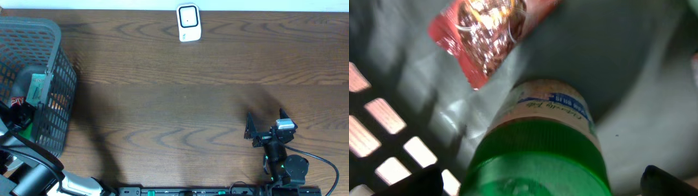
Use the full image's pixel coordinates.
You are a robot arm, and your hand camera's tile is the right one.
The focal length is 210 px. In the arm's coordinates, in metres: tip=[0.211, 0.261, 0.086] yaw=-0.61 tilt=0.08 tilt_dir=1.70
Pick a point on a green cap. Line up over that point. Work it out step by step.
Green cap: pixel (538, 176)
Spot straight below the gripper: (538, 176)
Gap right in the image ≈ 0.001 m
Gap up in the image ≈ 0.014 m
Image right, in the arm's axes = (cos(yaw), sin(yaw)) = (cos(-0.61), sin(-0.61)) = (0.820, -0.573)
Image up, in the arm's axes = (-sin(yaw), cos(yaw)) = (0.573, 0.820)
Move = gap right × image right + gap up × image up = 0.001 × (0.820, -0.573) + 0.014 × (0.573, 0.820) = (0.009, 0.011) m
New position = tip + move = (0.211, 0.261) + (0.009, 0.011) = (0.220, 0.272) m
Distance to move = √(0.009² + 0.011²) = 0.014 m
Lined up already (within 0.02 m)? 0.014 < 0.02, so yes
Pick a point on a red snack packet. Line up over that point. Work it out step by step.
Red snack packet: pixel (490, 24)
Spot straight below the gripper: (538, 176)
Gap right in the image ≈ -0.031 m
Gap up in the image ≈ 0.062 m
Image right, in the arm's axes = (cos(yaw), sin(yaw)) = (cos(-0.61), sin(-0.61)) = (0.820, -0.573)
Image up, in the arm's axes = (-sin(yaw), cos(yaw)) = (0.573, 0.820)
Move = gap right × image right + gap up × image up = -0.031 × (0.820, -0.573) + 0.062 × (0.573, 0.820) = (0.010, 0.069) m
New position = tip + move = (0.211, 0.261) + (0.010, 0.069) = (0.221, 0.330) m
Distance to move = √(0.010² + 0.069²) = 0.070 m
Lined up already (within 0.02 m)? 0.070 ≥ 0.02, so no
